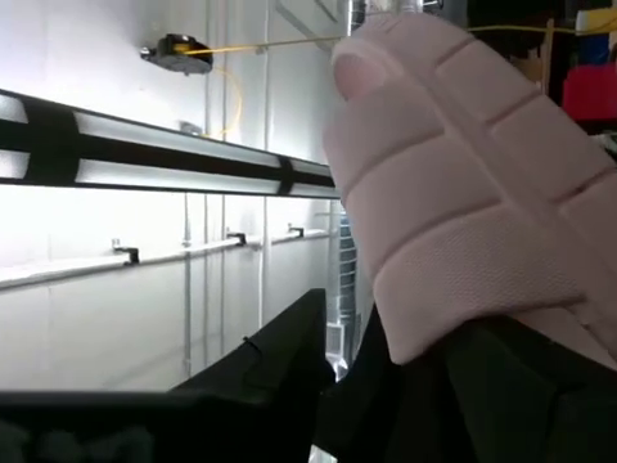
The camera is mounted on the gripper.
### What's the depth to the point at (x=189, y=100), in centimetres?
261.7

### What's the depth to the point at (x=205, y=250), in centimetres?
282.8

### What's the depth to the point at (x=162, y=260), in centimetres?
252.4

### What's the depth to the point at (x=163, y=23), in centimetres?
240.8

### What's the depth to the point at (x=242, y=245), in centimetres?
317.5

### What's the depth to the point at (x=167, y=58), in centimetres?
237.8

